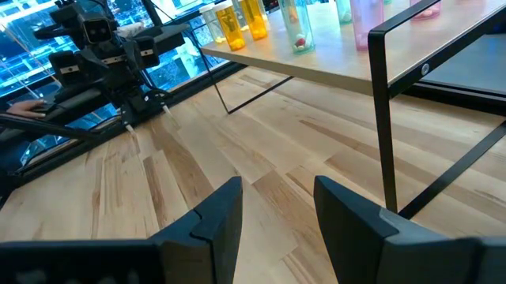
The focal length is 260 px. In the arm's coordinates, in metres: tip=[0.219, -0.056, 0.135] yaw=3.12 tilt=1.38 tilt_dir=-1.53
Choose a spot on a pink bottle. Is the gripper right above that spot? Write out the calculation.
Pink bottle: pixel (360, 14)
Going straight down, the gripper lands: below the picture
Offset right in the picture ≈ 0.083 m
Offset up in the picture ≈ 0.137 m
Picture right, in the arm's axes = (cos(yaw), sin(yaw)) = (cos(3.12), sin(3.12)) = (-1.000, 0.022)
Picture up, in the arm's axes = (-sin(yaw), cos(yaw)) = (-0.022, -1.000)
Move = offset right · picture right + offset up · picture up = 0.083 · (-1.000, 0.022) + 0.137 · (-0.022, -1.000) = (-0.086, -0.135) m
New position = tip + move = (0.219, -0.056) + (-0.086, -0.135) = (0.133, -0.191) m
Distance to move = √((-0.086)² + (-0.135)²) = 0.160 m
Lined up (within 0.02 m)? 0.160 ≥ 0.02, so no
